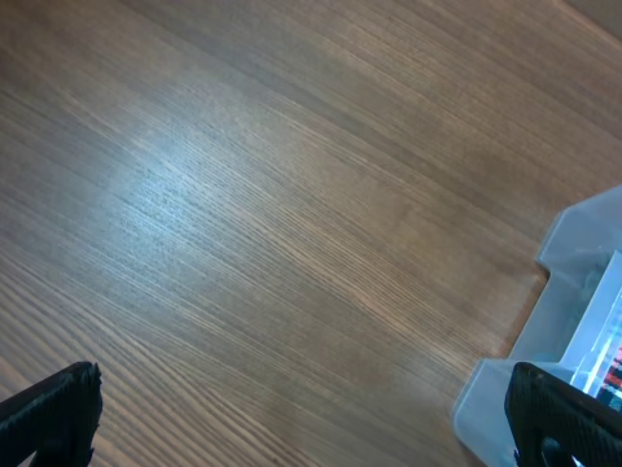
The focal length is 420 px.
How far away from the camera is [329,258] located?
1.185 ft

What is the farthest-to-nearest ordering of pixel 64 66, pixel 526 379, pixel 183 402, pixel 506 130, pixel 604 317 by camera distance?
1. pixel 506 130
2. pixel 64 66
3. pixel 183 402
4. pixel 604 317
5. pixel 526 379

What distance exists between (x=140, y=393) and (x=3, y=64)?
29.9 centimetres

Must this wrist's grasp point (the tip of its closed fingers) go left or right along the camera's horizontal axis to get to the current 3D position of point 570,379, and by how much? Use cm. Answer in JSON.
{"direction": "right", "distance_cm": 15.2}

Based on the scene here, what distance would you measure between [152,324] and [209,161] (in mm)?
143

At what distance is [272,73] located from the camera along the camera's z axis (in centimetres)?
38.1

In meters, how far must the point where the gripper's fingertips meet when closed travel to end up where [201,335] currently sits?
0.263

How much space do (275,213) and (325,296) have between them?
0.271 feet

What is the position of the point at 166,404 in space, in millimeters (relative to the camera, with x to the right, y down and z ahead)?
(-113, 134, 328)

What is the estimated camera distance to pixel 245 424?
1.091 feet

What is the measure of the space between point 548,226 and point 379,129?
0.182m

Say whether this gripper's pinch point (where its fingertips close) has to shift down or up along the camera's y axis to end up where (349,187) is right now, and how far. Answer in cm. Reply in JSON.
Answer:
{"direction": "up", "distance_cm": 7.5}

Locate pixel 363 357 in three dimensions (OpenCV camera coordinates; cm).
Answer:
(4.4, 10.3, 35.2)

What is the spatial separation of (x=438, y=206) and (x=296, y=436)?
230mm

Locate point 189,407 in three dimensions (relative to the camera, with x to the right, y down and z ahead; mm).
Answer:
(-96, 138, 329)

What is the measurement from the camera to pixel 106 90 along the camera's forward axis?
35.9 centimetres

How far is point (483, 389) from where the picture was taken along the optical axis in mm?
347

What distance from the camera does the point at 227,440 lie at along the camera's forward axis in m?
0.329

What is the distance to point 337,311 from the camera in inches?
13.98

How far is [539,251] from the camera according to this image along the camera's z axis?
1.269ft

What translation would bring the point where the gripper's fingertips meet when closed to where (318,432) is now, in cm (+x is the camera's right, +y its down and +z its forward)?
(0.8, 12.7, 24.3)

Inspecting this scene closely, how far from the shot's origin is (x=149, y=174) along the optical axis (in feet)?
1.157

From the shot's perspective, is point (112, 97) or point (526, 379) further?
point (112, 97)

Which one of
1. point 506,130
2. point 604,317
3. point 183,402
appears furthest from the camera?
point 506,130

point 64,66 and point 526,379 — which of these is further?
point 64,66

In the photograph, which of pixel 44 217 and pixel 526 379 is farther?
pixel 44 217

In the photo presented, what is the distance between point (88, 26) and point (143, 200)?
16.5 cm
